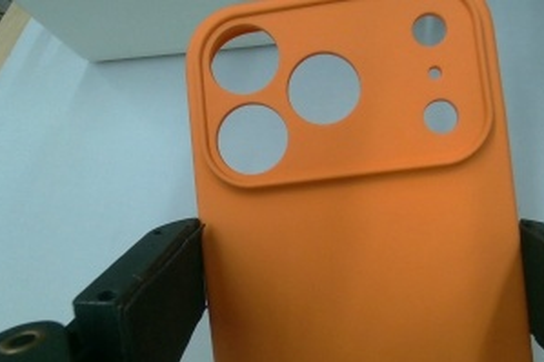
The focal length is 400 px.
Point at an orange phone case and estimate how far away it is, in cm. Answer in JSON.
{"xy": [370, 324], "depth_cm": 8.4}
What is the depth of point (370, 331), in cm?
8.4
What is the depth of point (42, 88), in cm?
33.7
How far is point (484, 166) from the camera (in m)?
0.083
